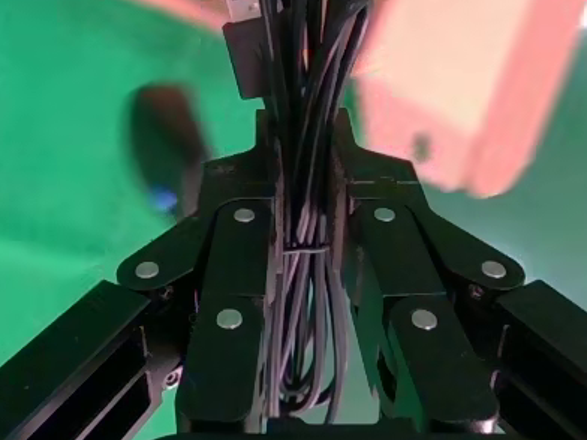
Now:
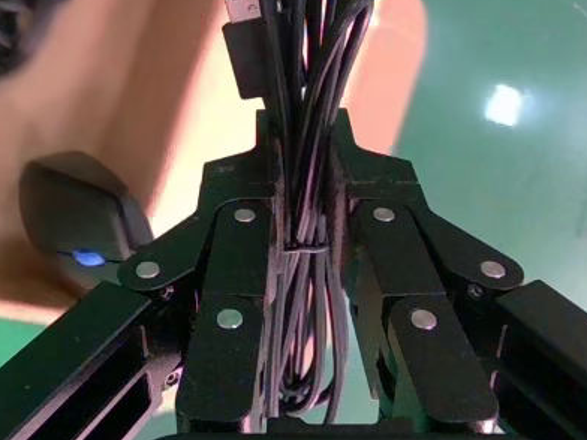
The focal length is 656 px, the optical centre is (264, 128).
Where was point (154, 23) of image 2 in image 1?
out of view
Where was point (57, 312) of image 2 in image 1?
hidden
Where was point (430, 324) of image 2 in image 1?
on the gripper
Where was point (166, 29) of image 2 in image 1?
out of view
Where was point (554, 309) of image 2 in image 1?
on the gripper
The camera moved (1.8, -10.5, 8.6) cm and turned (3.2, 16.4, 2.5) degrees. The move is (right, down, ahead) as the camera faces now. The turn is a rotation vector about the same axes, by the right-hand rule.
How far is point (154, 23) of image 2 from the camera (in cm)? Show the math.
Same point in image 1: out of view, so can't triangulate
Estimated depth ≈ 36.7 cm
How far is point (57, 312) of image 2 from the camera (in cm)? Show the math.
Same point in image 1: hidden, so can't triangulate
Estimated depth ≈ 29.6 cm
